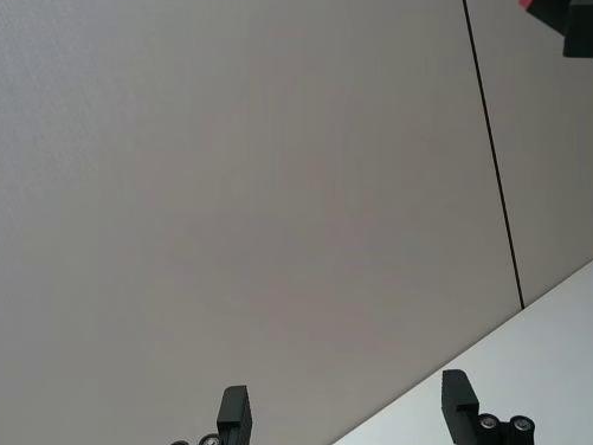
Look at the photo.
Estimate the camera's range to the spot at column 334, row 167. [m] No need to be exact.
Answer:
About 0.37 m.
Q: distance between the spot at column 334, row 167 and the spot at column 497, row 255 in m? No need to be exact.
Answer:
About 0.22 m.
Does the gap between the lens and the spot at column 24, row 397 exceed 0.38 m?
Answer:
No.
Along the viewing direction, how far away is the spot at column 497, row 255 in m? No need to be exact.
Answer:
About 0.47 m.
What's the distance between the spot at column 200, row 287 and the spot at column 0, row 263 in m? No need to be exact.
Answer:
About 0.12 m.
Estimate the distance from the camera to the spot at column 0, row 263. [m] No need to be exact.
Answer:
About 0.28 m.
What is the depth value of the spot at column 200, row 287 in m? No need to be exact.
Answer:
About 0.33 m.
